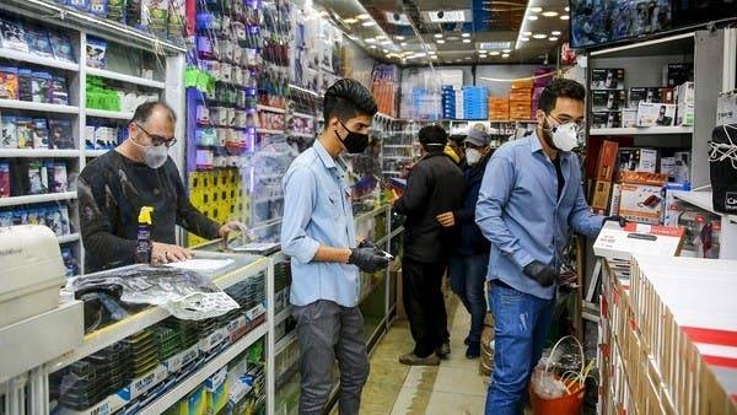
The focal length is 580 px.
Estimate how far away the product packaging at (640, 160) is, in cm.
336.9
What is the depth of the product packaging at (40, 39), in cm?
306.8
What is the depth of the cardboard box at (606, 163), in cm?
348.2
